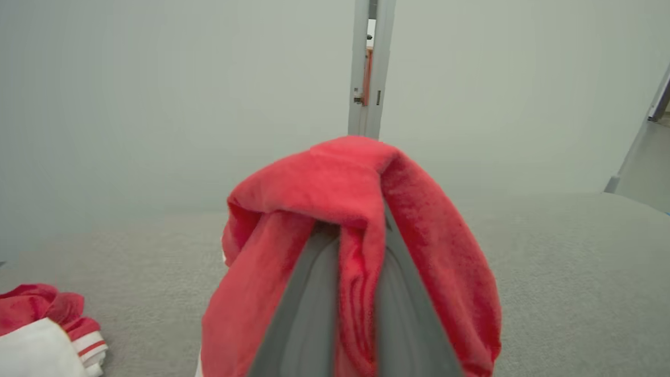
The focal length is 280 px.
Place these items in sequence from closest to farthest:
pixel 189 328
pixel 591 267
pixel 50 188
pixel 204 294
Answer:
pixel 189 328, pixel 204 294, pixel 591 267, pixel 50 188

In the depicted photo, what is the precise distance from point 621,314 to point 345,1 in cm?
65.3

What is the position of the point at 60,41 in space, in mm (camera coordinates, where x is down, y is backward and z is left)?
(-281, -511, 525)

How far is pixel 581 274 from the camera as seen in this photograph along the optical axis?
31.8cm

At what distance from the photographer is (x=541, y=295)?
0.952 feet

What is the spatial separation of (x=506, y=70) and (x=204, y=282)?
77.2cm

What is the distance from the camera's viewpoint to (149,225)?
15.39 inches

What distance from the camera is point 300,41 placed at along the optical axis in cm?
57.8

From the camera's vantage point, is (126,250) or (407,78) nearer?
(126,250)

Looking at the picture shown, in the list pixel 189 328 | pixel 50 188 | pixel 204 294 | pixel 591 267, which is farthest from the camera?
pixel 50 188

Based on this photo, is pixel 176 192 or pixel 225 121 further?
pixel 176 192

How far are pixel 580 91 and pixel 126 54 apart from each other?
1106 mm

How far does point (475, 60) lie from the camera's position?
2.074 feet

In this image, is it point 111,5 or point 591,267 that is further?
point 111,5

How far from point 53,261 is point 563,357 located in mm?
539

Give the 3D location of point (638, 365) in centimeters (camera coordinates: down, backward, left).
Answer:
(15.7, -22.5, -26.7)

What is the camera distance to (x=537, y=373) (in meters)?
0.223

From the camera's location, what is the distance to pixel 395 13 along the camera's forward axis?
22.26 inches

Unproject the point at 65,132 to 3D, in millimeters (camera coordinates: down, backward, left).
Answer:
(-119, -592, 577)

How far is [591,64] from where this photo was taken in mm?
677

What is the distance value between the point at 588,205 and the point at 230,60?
29.60 inches

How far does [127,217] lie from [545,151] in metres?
1.160

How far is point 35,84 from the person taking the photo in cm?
53.8
